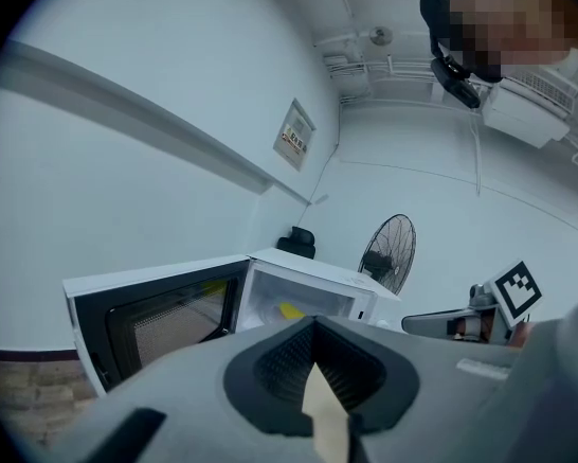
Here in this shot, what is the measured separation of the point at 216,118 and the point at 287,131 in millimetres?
702

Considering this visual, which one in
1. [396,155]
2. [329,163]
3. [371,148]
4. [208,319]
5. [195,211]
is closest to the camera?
[208,319]

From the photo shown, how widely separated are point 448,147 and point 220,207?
7.788ft

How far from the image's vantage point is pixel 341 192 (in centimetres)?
176.7

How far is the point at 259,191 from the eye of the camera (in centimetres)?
143.2

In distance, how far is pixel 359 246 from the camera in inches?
61.03

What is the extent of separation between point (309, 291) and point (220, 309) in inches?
16.12

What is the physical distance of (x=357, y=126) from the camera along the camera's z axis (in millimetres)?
1779

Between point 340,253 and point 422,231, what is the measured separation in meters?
0.881

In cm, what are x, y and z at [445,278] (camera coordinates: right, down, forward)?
(144.0, 42.7, 103.8)

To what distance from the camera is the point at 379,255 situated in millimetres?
1118

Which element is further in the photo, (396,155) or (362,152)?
(362,152)

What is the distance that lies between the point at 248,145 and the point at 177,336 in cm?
113.3

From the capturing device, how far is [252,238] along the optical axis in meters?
1.446

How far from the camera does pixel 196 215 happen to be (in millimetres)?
1040

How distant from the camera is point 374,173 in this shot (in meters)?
1.593

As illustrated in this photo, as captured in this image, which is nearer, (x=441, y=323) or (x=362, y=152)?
(x=441, y=323)

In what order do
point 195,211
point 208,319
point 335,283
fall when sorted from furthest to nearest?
point 195,211, point 335,283, point 208,319

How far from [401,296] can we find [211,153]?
197.8 cm

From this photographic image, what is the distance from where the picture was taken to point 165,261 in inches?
36.07

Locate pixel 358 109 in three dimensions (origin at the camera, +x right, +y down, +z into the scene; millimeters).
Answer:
(903, -1711, 1789)

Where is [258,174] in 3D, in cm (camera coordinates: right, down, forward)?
(-26.3, -49.0, 134.1)

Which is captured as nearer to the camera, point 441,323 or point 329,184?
point 441,323
